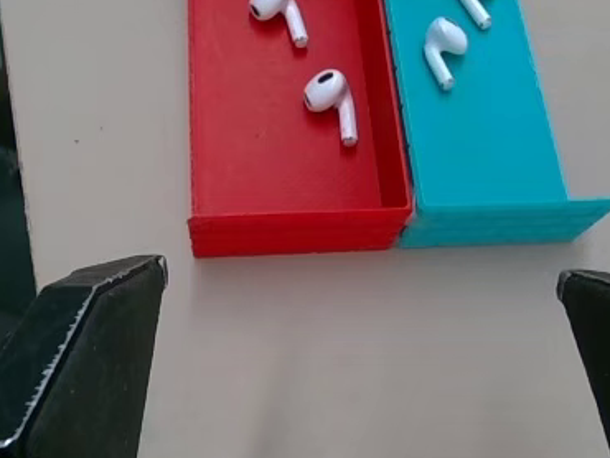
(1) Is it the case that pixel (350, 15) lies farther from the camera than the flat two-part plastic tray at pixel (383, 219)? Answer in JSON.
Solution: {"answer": true}
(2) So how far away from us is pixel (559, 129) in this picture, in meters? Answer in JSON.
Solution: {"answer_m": 0.27}
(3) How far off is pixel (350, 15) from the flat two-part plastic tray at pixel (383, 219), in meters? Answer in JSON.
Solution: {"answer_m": 0.11}
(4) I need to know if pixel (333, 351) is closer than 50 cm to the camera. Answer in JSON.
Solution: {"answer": true}
